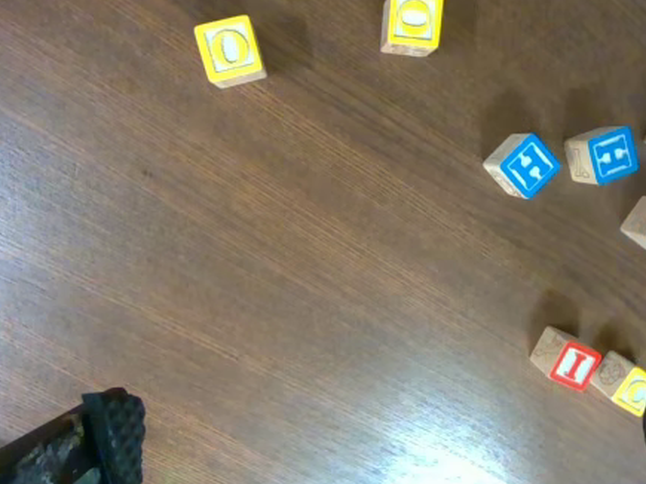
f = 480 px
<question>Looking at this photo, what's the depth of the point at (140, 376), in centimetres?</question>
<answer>33.9 cm</answer>
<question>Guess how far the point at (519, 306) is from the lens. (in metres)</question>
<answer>0.335 m</answer>
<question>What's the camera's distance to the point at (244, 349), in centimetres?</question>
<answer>33.7 cm</answer>
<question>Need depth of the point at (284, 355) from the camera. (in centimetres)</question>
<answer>33.8 cm</answer>
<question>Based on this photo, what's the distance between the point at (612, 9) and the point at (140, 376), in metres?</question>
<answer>0.400 m</answer>
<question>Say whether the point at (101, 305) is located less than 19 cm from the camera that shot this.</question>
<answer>No</answer>
